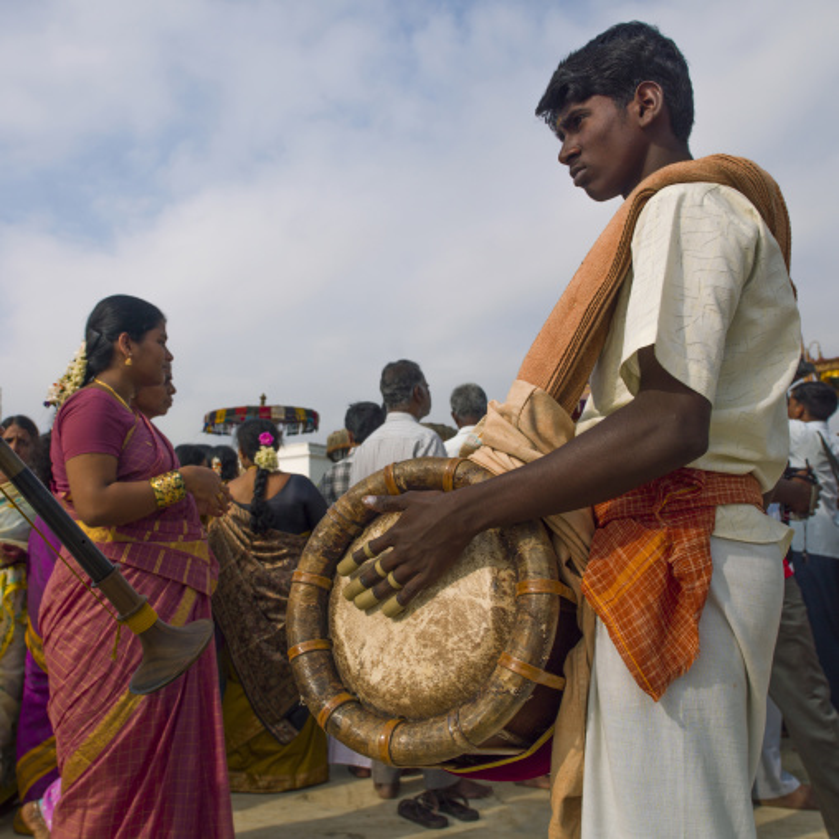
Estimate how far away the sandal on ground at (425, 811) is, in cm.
352.9
